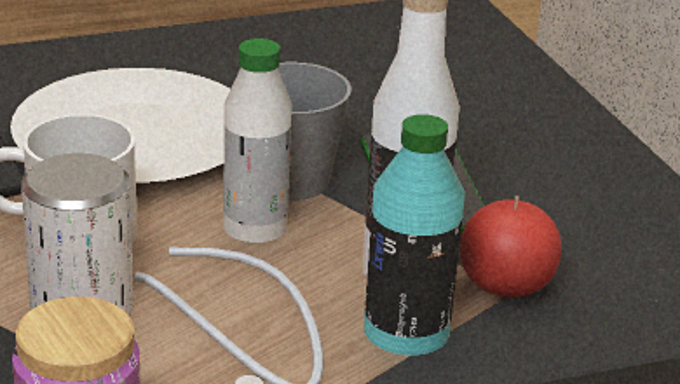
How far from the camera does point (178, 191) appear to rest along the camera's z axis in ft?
4.123

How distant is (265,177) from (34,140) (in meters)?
0.178

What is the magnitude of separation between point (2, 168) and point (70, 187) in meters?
0.241

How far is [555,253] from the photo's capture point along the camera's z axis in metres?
1.121

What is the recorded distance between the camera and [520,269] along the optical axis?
1.109m

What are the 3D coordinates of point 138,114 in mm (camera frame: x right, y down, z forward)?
(-177, -68, 1360)

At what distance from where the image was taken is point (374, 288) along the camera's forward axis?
3.507ft

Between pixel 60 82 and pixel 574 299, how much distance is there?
0.509 meters

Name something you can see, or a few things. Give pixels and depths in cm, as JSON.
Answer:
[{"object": "bottle", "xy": [414, 243], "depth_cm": 103.3}]

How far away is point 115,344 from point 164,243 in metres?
0.286

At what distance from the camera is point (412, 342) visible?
1.074 m

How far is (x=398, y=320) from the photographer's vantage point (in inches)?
41.96

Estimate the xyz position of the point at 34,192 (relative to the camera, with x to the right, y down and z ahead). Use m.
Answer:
(-0.205, 0.000, 1.031)

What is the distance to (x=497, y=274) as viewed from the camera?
111.3 centimetres

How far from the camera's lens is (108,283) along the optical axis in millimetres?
1062
